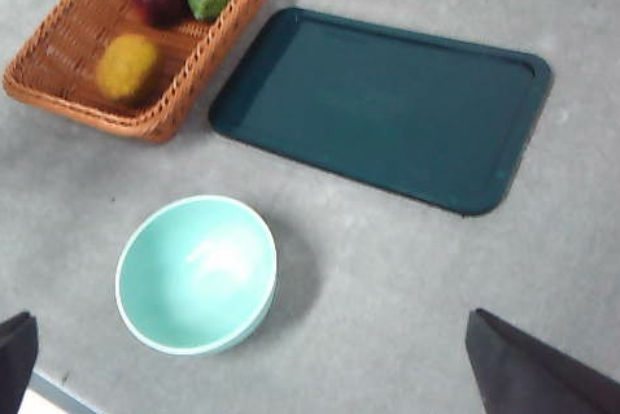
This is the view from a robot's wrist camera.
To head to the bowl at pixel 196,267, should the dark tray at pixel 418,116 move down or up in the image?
Down.
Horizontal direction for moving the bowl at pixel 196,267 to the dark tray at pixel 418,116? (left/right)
Right.
